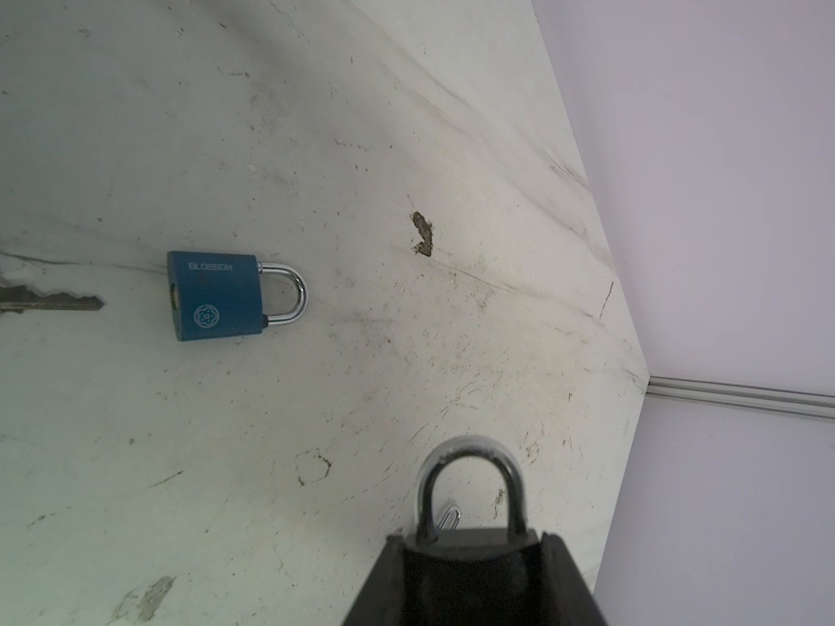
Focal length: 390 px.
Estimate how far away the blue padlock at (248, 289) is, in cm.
18.6
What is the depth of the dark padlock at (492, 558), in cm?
8.7
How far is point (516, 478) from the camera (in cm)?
9.7
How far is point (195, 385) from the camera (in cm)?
18.8
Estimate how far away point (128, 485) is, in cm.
17.1
